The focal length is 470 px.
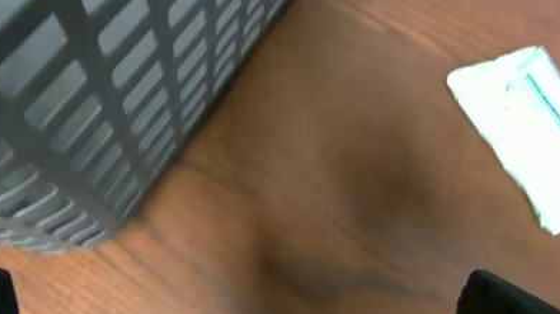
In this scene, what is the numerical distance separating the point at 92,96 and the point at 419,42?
300 mm

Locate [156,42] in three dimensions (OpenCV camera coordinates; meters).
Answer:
(-0.053, -0.049, 0.190)

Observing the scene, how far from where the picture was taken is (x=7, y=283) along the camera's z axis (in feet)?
0.298

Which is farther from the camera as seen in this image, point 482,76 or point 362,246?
point 482,76

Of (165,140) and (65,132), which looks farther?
(165,140)

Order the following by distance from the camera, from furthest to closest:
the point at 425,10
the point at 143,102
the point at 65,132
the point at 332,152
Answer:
1. the point at 425,10
2. the point at 332,152
3. the point at 143,102
4. the point at 65,132

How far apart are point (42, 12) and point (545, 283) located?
331mm

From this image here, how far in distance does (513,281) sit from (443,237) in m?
0.049

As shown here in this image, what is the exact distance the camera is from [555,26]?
40.7 centimetres

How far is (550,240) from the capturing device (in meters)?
0.331

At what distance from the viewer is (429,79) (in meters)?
0.378

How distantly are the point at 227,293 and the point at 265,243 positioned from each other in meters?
0.041

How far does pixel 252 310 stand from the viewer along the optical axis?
30.1cm

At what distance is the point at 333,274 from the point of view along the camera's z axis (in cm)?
31.3

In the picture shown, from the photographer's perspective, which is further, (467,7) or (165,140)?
(467,7)

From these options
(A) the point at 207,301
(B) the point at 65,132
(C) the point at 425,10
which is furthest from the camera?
(C) the point at 425,10

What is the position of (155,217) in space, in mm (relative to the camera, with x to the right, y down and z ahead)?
(-88, 42, 321)

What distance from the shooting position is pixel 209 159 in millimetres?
341

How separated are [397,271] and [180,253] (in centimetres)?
14.4

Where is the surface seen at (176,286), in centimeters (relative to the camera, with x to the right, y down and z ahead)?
(-6.9, 8.5, 30.4)

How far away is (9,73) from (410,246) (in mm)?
271

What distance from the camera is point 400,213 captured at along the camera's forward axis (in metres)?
0.333

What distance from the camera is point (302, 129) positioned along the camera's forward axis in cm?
35.5
